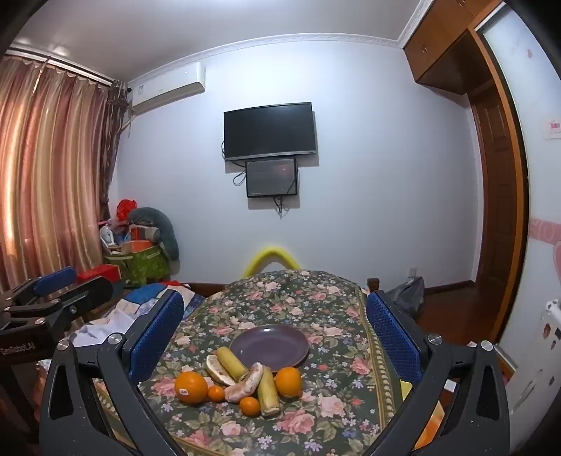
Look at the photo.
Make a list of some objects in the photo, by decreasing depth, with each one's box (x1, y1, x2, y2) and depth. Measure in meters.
- yellow chair: [242, 246, 300, 278], 1.741 m
- small black monitor: [246, 157, 298, 198], 1.602 m
- black television: [224, 102, 316, 161], 1.552 m
- white air conditioner: [132, 62, 205, 115], 1.511 m
- gray plastic bag: [386, 277, 425, 319], 1.338 m
- purple plate: [230, 324, 309, 372], 0.493 m
- orange fruit: [275, 367, 302, 398], 0.323 m
- pinkish white lotus root: [224, 362, 264, 403], 0.314 m
- orange fruit: [208, 385, 225, 402], 0.310 m
- orange fruit: [175, 371, 208, 404], 0.294 m
- orange fruit: [239, 396, 260, 417], 0.277 m

